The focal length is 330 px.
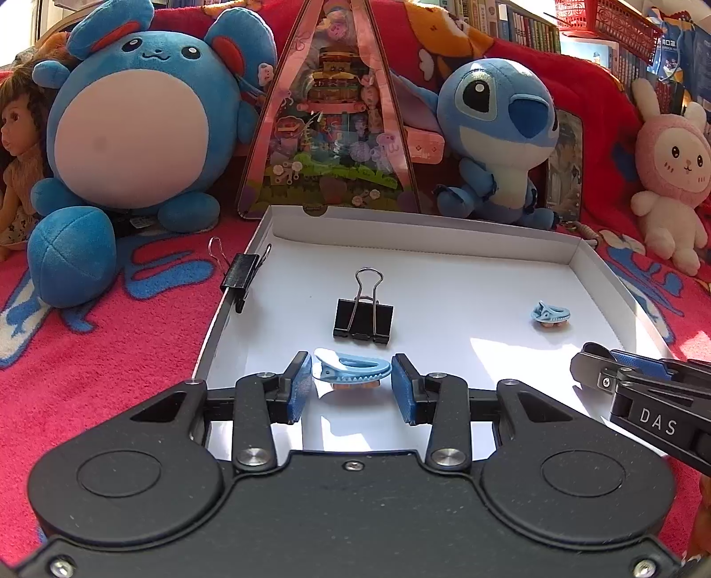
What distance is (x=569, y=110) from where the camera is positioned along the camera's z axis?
350 millimetres

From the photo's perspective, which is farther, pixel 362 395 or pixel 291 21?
pixel 291 21

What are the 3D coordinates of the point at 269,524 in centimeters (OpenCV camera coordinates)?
(-1.4, 4.0, 4.2)

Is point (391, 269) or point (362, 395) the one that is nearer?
point (362, 395)

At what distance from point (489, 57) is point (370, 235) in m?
0.300

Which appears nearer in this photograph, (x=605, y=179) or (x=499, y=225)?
(x=499, y=225)

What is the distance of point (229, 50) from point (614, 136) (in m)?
0.545

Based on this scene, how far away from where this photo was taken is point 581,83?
0.329 m

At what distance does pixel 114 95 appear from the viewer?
18.1cm

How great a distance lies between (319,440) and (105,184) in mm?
261

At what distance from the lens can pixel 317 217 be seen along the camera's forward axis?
262mm

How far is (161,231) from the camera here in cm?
27.6

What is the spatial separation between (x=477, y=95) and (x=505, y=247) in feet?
0.478

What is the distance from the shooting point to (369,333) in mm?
189

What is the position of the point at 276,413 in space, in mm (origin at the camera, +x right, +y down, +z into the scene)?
(-25, 44, 101)

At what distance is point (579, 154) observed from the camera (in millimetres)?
368

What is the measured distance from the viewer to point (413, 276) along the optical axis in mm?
248

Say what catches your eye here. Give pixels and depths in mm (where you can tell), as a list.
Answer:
- black binder clip [363, 318]: 191 mm
- doll [18, 147]
- white shallow box [591, 262]: 255 mm
- pink triangular display box [331, 134]: 285 mm
- light blue shark hair clip [353, 371]: 151 mm
- round blue plush [129, 134]: 202 mm
